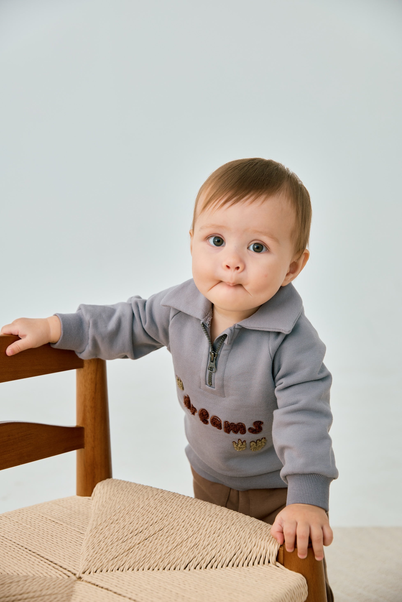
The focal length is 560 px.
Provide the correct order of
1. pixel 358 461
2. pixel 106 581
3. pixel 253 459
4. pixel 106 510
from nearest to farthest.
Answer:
pixel 106 581, pixel 106 510, pixel 253 459, pixel 358 461

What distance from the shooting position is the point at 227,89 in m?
1.81

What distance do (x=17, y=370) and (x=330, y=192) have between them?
137 centimetres

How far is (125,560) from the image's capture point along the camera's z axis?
57cm

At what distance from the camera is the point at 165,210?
181 centimetres

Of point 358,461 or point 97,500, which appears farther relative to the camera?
point 358,461

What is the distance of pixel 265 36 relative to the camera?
1.79 metres

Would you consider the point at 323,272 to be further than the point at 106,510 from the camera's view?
Yes

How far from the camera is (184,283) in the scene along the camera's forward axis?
80cm

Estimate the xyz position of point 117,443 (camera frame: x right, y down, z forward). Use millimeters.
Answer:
(-254, 431, 1693)

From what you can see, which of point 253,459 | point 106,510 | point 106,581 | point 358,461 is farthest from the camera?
point 358,461

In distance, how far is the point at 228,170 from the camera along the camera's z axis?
0.69 m

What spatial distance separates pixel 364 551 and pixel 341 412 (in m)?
0.58

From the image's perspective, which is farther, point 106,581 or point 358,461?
point 358,461

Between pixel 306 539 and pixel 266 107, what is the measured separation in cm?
151

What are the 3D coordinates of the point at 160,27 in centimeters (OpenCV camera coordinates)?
(-13, -89, 181)

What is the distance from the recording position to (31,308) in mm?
1759

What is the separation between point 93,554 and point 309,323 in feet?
1.25

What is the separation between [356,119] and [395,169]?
0.69ft

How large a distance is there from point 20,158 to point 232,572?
1577 mm

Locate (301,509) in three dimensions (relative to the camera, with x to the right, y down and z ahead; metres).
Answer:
(0.10, 0.22, 0.58)

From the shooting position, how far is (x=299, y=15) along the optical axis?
5.89 feet

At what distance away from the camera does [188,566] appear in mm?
560
